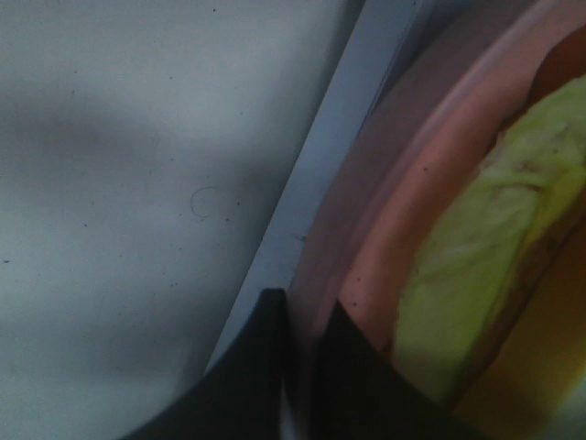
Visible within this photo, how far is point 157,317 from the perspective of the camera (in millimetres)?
195

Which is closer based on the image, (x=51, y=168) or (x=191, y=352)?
(x=51, y=168)

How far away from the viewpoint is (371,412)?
0.215 ft

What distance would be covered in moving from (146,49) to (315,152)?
68 mm

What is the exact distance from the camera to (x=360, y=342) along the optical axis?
8.8cm

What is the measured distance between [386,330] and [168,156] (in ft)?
0.332

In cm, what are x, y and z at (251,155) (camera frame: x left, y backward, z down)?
(1.7, -18.8, -1.9)

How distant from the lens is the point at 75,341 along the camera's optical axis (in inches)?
7.12

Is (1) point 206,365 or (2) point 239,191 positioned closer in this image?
(2) point 239,191

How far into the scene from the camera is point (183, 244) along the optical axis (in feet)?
0.619

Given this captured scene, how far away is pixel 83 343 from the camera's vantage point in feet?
0.600

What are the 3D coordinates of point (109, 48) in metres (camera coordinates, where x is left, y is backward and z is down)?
(0.060, -0.150, -0.050)

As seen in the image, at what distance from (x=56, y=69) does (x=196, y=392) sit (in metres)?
0.119

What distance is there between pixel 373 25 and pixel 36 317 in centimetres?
16.0

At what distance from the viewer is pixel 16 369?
0.173m

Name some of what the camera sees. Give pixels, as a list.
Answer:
- pink plate (412,183)

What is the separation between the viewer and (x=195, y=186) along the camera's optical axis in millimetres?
181

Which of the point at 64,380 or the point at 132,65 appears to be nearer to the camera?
the point at 132,65
